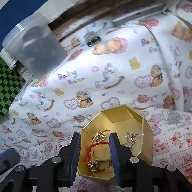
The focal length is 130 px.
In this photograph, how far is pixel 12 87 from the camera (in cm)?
26.6

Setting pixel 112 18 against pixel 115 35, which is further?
pixel 112 18

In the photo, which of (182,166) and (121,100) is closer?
(182,166)

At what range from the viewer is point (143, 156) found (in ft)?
0.40

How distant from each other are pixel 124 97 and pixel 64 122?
0.438ft

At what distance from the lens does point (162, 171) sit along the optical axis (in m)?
0.06

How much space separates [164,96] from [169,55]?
0.09 m

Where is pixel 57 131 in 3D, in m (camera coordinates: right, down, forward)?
(-0.091, 0.082, 0.277)

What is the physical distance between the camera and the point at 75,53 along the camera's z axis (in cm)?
19.6

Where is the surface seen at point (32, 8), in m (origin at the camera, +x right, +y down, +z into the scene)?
(-0.128, -0.181, 0.182)

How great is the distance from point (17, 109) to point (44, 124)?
0.07 metres

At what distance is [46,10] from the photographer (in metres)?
0.20

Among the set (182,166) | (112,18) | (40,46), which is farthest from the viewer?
(112,18)

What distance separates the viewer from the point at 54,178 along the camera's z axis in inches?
2.30

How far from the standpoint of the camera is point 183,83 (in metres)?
0.19

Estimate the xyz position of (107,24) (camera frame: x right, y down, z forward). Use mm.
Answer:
(23, -145, 224)

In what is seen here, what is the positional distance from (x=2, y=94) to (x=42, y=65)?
0.449 ft

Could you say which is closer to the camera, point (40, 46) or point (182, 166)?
point (182, 166)

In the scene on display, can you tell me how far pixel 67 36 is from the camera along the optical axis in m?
0.25

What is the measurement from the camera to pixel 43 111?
24.0 cm

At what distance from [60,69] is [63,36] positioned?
0.12 metres

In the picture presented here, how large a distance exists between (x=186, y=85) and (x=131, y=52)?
12.9cm

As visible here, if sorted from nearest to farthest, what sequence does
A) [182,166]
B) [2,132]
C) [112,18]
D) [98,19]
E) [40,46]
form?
1. [182,166]
2. [40,46]
3. [112,18]
4. [98,19]
5. [2,132]
